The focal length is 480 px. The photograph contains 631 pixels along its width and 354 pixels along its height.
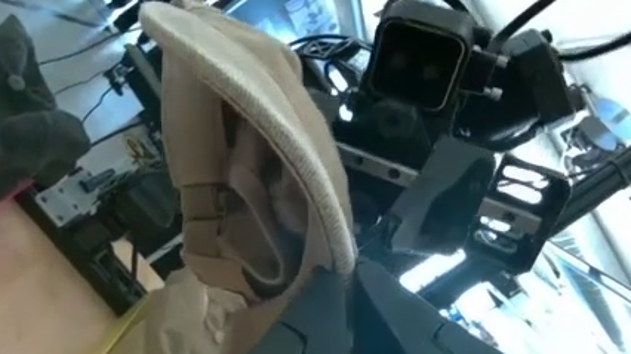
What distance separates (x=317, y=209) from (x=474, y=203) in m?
0.164

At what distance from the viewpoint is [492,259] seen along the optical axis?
267 millimetres

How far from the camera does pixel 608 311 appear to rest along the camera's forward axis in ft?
14.152

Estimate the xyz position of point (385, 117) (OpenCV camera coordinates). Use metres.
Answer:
(0.039, -0.033, 0.268)

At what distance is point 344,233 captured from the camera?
0.346 ft

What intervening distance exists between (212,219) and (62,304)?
0.516m

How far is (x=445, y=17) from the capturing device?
0.260 m

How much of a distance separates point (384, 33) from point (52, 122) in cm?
37.2

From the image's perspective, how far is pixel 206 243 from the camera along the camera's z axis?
0.147 metres

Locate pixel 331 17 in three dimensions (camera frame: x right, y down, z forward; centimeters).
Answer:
(4.0, -42.7, 129.8)

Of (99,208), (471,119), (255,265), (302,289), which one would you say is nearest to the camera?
(302,289)

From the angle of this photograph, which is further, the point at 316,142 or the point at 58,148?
the point at 58,148

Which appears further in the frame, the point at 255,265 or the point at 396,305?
the point at 255,265

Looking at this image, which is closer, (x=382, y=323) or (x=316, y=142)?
(x=382, y=323)

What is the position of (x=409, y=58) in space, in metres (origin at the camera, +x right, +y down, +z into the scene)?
(0.051, -0.064, 0.264)

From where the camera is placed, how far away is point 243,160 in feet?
0.437

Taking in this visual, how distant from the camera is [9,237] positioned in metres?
0.546

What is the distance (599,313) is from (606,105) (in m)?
2.724

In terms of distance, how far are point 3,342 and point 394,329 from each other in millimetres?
509

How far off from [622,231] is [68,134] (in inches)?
187.41

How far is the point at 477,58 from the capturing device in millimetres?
295

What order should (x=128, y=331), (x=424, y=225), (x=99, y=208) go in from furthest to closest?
(x=99, y=208) → (x=128, y=331) → (x=424, y=225)

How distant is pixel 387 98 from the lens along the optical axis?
0.913 ft
